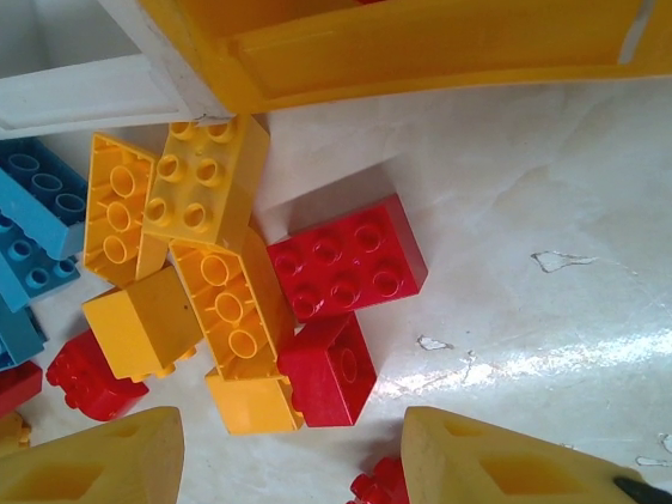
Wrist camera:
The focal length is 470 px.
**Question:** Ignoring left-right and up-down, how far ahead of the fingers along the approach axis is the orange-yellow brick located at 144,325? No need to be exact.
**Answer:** 10 cm.

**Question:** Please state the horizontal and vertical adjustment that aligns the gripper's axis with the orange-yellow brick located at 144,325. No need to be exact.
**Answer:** Left by 6 cm; down by 4 cm.

